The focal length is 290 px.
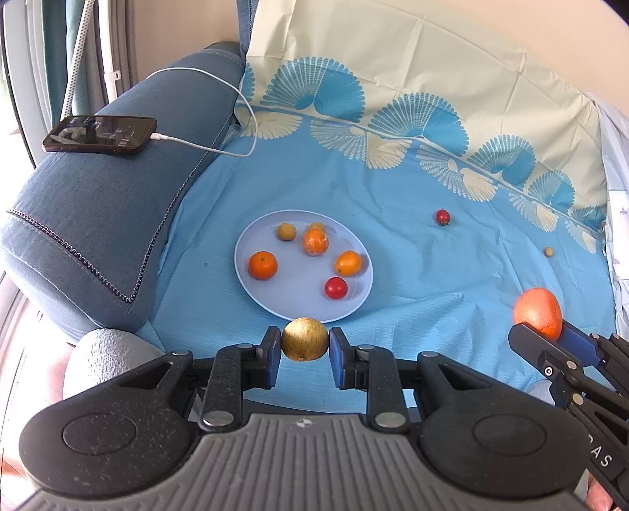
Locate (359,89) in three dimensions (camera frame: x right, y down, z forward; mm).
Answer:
(129, -422, 613)

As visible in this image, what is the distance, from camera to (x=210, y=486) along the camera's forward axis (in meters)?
0.039

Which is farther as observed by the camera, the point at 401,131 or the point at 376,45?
the point at 401,131

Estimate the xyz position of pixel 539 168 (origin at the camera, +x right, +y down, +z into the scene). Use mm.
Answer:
(716, -291, 653)

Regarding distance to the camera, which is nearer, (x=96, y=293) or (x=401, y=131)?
(x=96, y=293)

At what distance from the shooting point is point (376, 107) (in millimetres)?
637

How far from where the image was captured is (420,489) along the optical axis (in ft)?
0.124

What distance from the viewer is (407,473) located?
4.2 cm

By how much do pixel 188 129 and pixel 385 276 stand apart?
0.385 meters

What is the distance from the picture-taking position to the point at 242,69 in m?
0.582

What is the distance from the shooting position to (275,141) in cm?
60.7

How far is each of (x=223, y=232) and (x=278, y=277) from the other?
0.370 ft

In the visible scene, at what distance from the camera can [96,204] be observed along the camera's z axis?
9.60 inches

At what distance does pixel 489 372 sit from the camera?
1.161ft

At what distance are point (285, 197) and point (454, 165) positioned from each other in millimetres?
485

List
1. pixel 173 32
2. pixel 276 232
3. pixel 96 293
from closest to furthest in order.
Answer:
pixel 96 293
pixel 276 232
pixel 173 32

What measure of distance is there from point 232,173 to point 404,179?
368 millimetres
